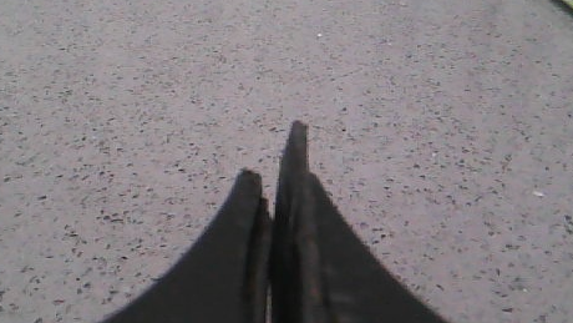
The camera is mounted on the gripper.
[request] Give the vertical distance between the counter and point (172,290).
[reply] Measured up from the counter, point (172,290) is at 0.094 m.
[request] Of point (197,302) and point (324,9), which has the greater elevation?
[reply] The one that's higher is point (197,302).
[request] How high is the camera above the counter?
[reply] The lens's height over the counter is 0.152 m.
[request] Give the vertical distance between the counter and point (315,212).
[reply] Point (315,212) is 0.088 m above the counter.
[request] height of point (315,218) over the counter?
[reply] Relative to the counter, the height of point (315,218) is 0.088 m.
